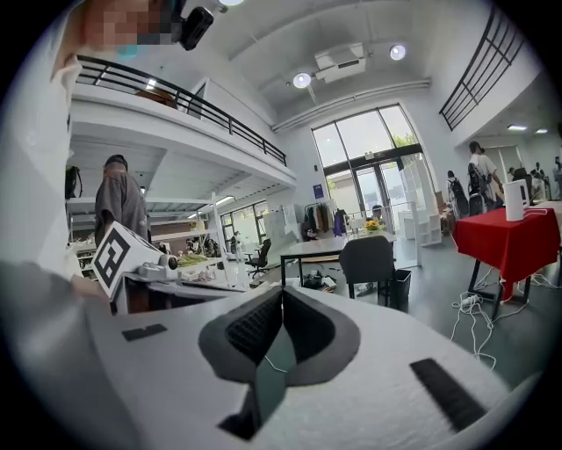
### What depth does the camera see the surface at (287, 171) at? Give it in m. Reply in plain English.
I'd estimate 4.20 m.

### please estimate depth for the surface at (383, 150)
Give it in m. Reply in plain English.
Estimated at 3.48 m.

### What is the depth value of the surface at (322, 161)? Give it in m. Reply in plain English.
Maybe 4.52 m.

### From this vantage point, how far off is the surface at (389, 239)? Give it in m. Reply in plain English.
Around 0.96 m.

### distance from camera to the surface at (298, 226)? Give it in m. Reply in plain English.
I'd estimate 4.35 m.

### Tell me the distance from the camera to the surface at (385, 116). Give it in m. Reply in plain English.
Depth: 3.26 m.

### Guess how far the surface at (335, 188) is from the lens. Give it in m. Reply in plain English.
Somewhere near 4.42 m.

### Checking: how far is the surface at (287, 171) from the surface at (385, 116)? Give it in m. Reply in plain English.
It's about 4.18 m.

